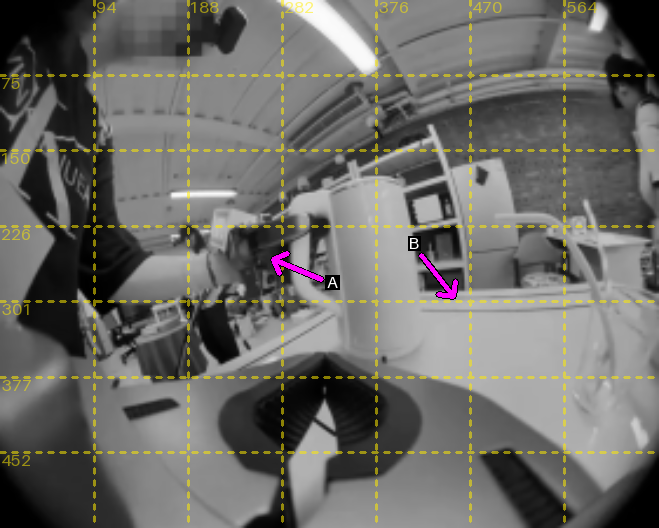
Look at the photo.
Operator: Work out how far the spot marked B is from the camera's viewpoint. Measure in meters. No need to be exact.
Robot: 0.34 metres
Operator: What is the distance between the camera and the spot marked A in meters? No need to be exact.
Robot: 0.25 metres
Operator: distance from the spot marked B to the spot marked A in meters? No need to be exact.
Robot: 0.40 metres
